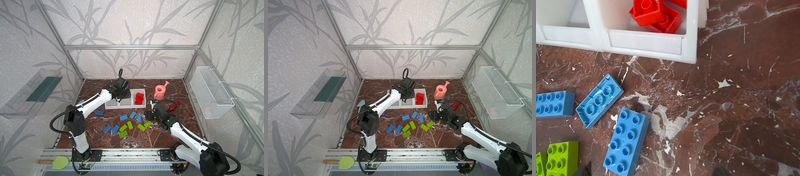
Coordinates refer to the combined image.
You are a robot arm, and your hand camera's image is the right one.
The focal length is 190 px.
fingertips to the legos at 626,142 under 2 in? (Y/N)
N.
